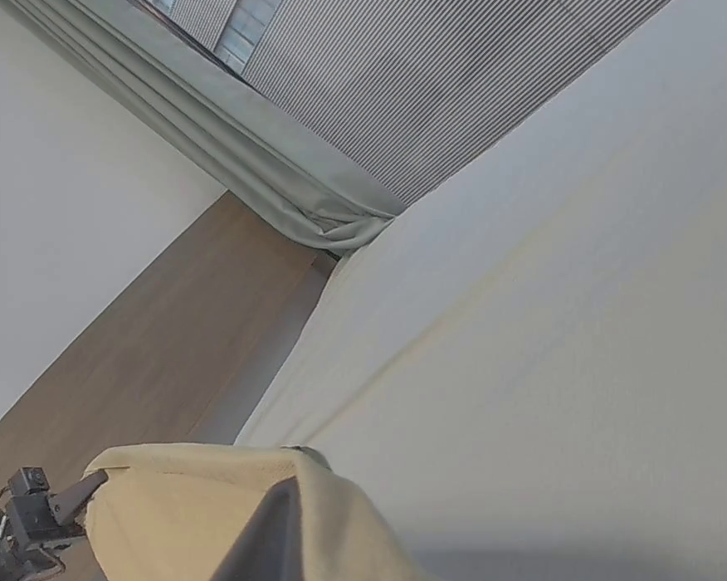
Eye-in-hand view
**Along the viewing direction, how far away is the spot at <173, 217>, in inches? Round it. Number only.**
50

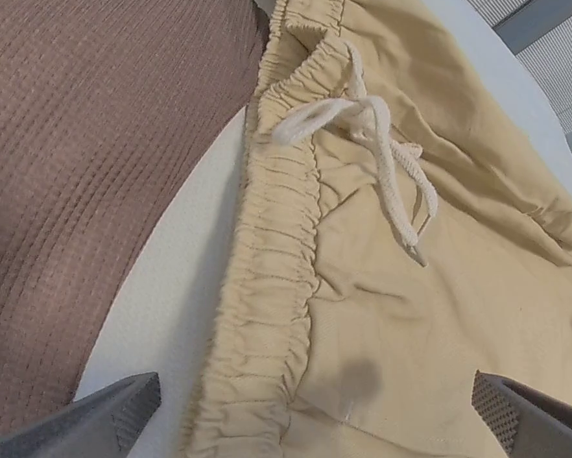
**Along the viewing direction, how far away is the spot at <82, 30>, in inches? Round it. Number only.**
3

